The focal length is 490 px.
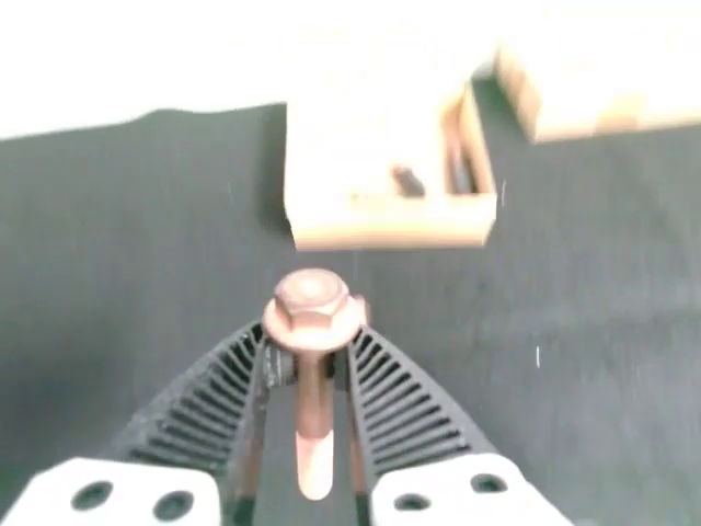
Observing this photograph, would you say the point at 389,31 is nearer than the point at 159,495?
No

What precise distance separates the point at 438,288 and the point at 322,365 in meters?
0.271

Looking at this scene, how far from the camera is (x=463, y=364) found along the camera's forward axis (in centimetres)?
34.4

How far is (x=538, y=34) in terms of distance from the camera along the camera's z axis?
0.489 metres

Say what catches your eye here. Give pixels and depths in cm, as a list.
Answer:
- copper bolt (312, 374): 11.8 cm

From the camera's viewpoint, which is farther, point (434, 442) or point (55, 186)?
point (55, 186)

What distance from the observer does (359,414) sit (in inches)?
3.63

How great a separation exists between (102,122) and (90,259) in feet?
0.550

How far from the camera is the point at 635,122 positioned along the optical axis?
0.451m

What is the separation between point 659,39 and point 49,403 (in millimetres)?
611

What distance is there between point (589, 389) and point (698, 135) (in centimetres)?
29.0

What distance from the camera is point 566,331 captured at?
0.355 metres

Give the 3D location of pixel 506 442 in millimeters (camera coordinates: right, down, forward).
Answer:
(99, 114, 314)

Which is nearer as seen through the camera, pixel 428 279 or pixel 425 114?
pixel 428 279

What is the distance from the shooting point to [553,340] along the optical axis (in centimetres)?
35.2

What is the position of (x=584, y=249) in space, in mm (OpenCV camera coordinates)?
(185, -10, 393)

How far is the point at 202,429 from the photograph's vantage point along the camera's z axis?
0.294 feet

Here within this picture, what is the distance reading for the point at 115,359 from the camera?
1.156ft
